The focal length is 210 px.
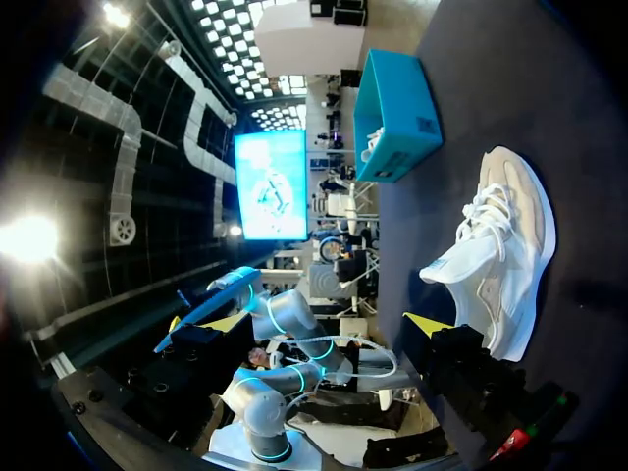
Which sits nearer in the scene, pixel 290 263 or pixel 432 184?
pixel 432 184

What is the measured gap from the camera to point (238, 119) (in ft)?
19.881

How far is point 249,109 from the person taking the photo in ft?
19.218

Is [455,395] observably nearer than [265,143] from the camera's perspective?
Yes

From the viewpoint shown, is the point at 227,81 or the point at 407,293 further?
the point at 227,81

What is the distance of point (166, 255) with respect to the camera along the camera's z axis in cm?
399.3

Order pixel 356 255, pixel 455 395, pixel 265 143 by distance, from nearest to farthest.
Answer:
pixel 455 395 → pixel 265 143 → pixel 356 255

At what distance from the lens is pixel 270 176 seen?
1688 millimetres

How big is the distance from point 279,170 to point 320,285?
81.63 inches

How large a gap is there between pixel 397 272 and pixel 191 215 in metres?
5.834

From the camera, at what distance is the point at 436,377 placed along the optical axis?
64mm

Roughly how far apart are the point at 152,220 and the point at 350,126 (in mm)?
5725

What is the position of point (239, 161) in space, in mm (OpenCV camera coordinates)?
(-768, -700, 1601)

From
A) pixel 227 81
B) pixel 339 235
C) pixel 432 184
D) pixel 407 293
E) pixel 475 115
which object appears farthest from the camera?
pixel 227 81

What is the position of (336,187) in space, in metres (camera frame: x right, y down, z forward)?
(0.198, -1.256, 4.755)

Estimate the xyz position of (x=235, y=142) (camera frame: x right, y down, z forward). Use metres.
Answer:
(-0.793, -0.852, 1.518)

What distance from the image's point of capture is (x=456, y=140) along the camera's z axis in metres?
0.316

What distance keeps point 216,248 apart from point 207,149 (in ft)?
10.317

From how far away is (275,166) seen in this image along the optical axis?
1.648m

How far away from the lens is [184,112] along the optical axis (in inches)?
151.34

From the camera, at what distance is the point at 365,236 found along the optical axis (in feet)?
12.297

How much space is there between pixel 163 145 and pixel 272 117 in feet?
12.745

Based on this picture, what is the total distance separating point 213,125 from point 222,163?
1.368 metres
